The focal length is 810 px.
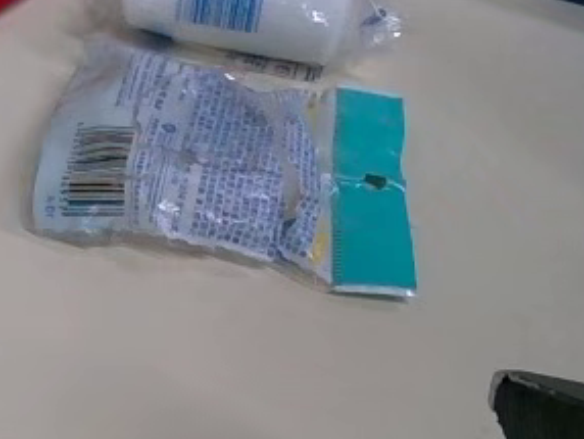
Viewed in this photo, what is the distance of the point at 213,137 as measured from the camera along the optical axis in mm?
205

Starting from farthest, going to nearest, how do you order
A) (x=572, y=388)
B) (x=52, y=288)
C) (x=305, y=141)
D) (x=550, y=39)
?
(x=550, y=39) → (x=305, y=141) → (x=52, y=288) → (x=572, y=388)

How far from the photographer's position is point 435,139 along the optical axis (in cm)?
22.9

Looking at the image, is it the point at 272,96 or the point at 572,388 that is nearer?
the point at 572,388

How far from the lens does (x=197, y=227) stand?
0.185 meters

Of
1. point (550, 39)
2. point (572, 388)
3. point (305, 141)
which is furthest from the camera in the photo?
point (550, 39)

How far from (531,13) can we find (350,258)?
13.9cm

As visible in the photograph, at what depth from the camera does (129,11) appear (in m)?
0.231

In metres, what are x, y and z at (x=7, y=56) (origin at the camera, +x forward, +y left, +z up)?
(0.218, 0.078, 0.045)

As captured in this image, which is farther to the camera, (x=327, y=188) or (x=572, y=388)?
(x=327, y=188)

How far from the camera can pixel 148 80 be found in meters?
0.212

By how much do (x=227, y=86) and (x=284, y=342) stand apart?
3.06 inches

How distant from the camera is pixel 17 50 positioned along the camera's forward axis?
220mm

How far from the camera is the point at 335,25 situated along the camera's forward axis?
0.775 ft

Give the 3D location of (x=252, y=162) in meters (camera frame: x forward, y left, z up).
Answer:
(0.203, 0.010, 0.014)

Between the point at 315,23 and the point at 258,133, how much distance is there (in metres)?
0.042

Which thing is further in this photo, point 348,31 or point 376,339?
point 348,31

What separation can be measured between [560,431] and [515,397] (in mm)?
11

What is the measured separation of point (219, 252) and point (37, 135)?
0.057 meters

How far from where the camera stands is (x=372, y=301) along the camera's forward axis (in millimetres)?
184

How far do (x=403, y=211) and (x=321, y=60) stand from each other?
5.9 cm

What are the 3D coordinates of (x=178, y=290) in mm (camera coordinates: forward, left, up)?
(173, 25, -15)

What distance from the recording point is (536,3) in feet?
0.958
